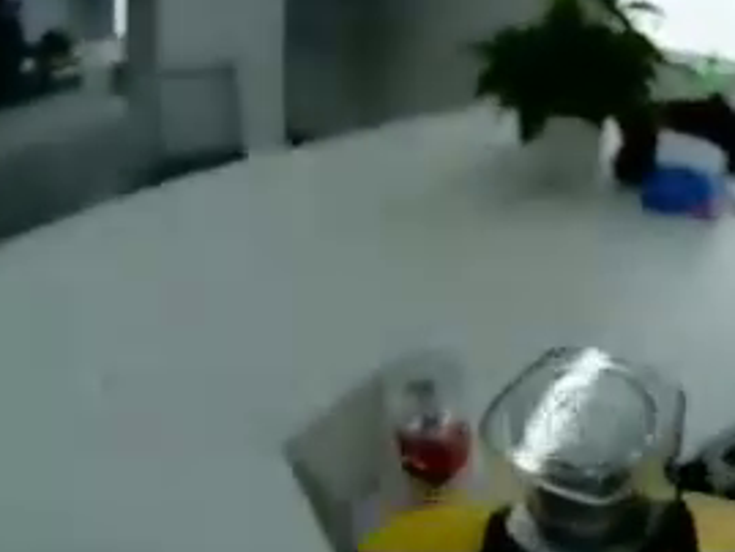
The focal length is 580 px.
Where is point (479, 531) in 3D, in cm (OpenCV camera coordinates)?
(1.8, 4.6, 9.6)

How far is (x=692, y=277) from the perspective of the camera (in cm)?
64.5

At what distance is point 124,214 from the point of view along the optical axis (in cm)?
98.7

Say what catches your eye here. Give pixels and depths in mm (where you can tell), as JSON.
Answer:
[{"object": "clear-capped bottle", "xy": [583, 471]}, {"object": "red collar", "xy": [430, 435], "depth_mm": 267}, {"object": "potted plant", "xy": [572, 75], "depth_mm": 880}]

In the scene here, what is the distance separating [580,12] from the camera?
900mm

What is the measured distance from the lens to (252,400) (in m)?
0.52

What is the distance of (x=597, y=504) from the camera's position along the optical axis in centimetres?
7.9

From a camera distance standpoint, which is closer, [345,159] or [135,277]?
[135,277]

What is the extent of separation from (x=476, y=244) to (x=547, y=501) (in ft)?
2.32

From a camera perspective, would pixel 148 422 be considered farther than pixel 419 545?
Yes

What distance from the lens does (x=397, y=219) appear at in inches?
34.49

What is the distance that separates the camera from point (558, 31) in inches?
35.94

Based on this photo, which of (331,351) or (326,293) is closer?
(331,351)

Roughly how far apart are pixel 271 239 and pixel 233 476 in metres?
0.45

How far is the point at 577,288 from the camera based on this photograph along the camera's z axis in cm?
65.1

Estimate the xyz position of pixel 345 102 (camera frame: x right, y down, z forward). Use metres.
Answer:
(-0.161, -0.980, 3.260)

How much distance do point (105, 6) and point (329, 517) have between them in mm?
4982

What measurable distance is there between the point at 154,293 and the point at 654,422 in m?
0.71
